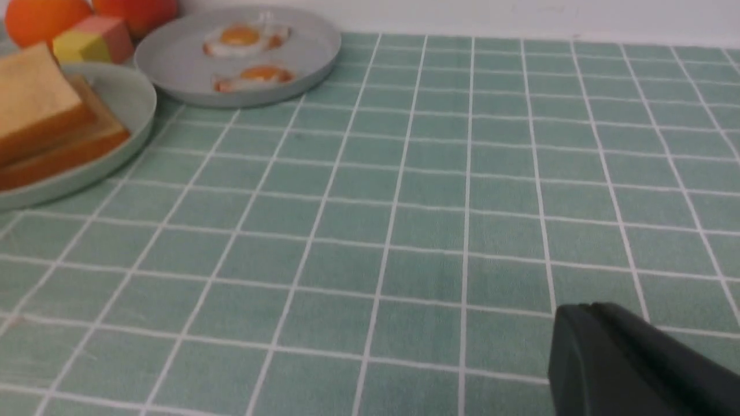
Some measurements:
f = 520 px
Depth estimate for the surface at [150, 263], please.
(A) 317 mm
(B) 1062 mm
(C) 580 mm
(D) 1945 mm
A
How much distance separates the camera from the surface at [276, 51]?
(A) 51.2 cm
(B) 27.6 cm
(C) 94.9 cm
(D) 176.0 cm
A
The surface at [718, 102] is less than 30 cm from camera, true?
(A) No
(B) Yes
A
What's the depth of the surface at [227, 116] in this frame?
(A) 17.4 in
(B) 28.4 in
A
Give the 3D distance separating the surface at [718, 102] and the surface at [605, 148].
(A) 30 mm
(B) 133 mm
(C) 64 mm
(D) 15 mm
B
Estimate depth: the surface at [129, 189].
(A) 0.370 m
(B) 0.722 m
A
